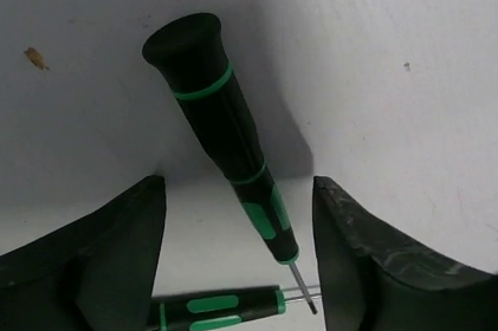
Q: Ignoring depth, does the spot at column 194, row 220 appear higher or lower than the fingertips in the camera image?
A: lower
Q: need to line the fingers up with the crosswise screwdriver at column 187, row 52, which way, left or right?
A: left
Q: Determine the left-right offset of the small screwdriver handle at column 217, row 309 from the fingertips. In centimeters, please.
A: left by 0.9 cm
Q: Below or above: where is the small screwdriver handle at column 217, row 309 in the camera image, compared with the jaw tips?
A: below
